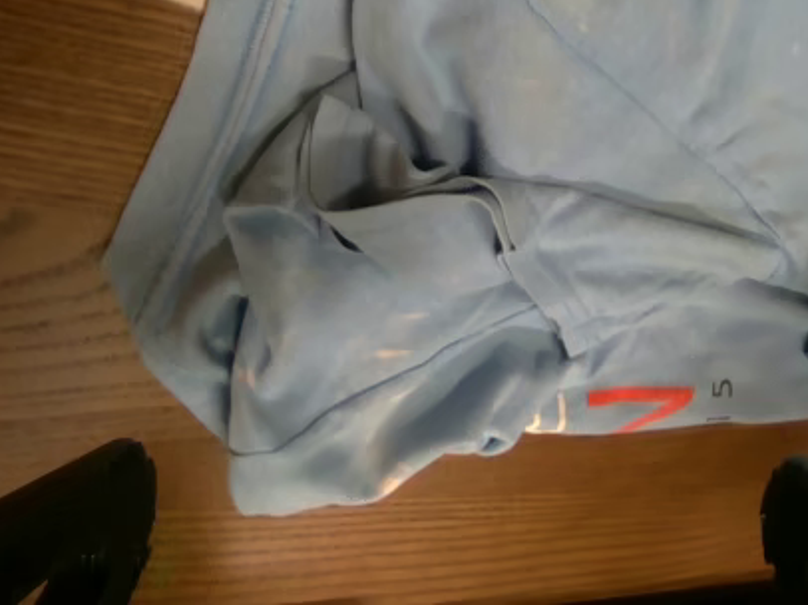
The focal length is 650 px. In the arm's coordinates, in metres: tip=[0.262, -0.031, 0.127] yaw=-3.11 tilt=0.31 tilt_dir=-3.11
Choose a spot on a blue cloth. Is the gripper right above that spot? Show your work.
Blue cloth: at (584, 126)
Where the gripper would land: (334, 173)
Offset right in the image ≈ 0.091 m
Offset up in the image ≈ 0.009 m
Image right, in the arm's axes = (cos(yaw), sin(yaw)) = (cos(-3.11), sin(-3.11)) = (-1.000, -0.032)
Image up, in the arm's axes = (-sin(yaw), cos(yaw)) = (0.032, -1.000)
Move = offset right · image right + offset up · image up = 0.091 · (-1.000, -0.032) + 0.009 · (0.032, -1.000) = (-0.091, -0.012) m
Goal = tip + move = (0.262, -0.031) + (-0.091, -0.012) = (0.171, -0.043) m
Length of the move = √((-0.091)² + (-0.012)²) = 0.092 m
Lined up (within 0.02 m)? 0.092 ≥ 0.02, so no
